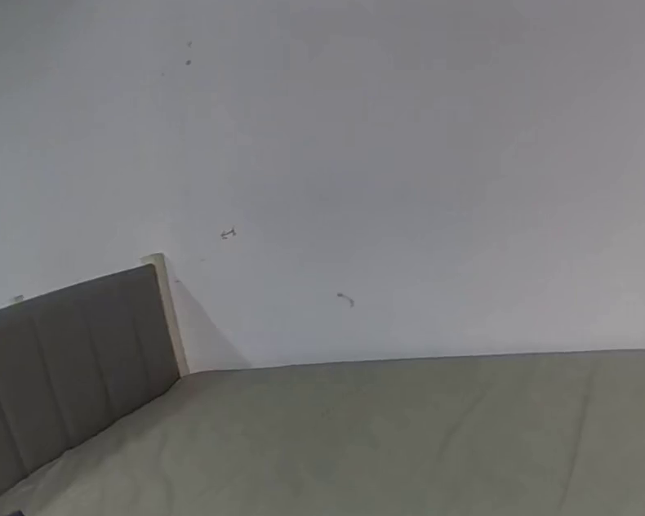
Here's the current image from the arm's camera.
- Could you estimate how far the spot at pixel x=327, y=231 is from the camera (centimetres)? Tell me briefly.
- Estimated at 124.3 centimetres.
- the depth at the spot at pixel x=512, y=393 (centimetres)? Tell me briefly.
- 80.0 centimetres from the camera.
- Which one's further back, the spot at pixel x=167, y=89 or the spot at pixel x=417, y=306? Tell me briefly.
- the spot at pixel x=167, y=89
